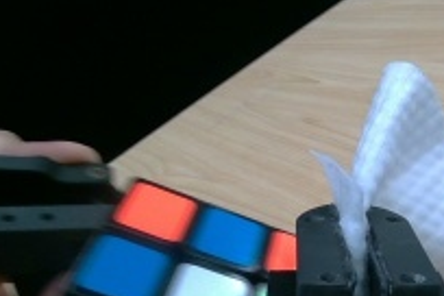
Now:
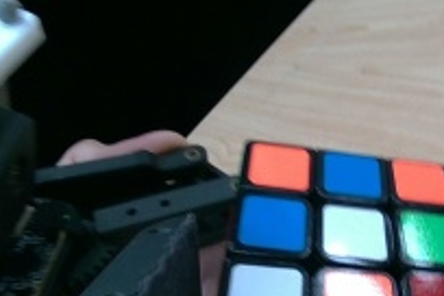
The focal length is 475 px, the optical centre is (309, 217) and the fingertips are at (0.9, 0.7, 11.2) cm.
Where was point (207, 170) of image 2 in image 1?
[108, 192]
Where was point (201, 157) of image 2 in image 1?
[105, 177]
